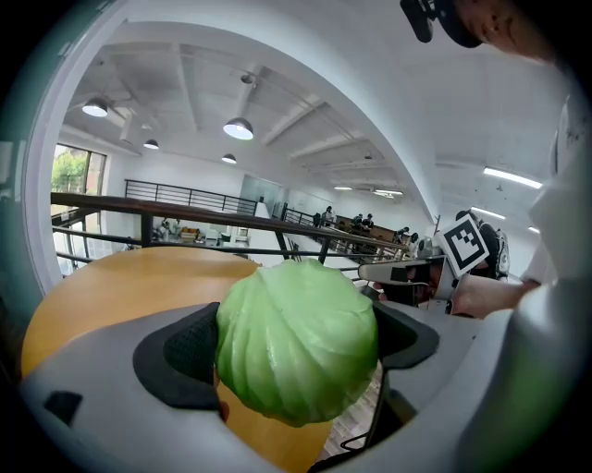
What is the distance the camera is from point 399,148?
144.0 cm

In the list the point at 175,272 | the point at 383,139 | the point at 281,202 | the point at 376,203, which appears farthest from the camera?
the point at 281,202

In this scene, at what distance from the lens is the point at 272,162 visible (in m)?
6.225

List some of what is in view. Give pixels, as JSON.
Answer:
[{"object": "cabbage", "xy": [296, 352]}]

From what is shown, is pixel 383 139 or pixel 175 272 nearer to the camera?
pixel 175 272

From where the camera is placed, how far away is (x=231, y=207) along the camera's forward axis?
19.915 ft

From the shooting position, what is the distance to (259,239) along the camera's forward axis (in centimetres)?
534.4

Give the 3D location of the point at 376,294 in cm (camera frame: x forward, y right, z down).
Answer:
(127.1, 82.0, 61.9)

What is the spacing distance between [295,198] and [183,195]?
5.238m

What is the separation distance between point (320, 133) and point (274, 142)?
2358 millimetres

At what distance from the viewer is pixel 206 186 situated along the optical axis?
17.115ft

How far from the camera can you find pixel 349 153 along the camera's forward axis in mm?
4453

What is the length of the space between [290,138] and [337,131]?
195.1cm

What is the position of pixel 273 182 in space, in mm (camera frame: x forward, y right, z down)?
(6599, -1170, -2605)

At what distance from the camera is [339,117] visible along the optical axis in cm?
270.1

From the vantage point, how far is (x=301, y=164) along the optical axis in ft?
22.197

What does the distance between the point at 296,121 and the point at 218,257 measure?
15.230 ft

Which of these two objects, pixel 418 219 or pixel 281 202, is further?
pixel 281 202
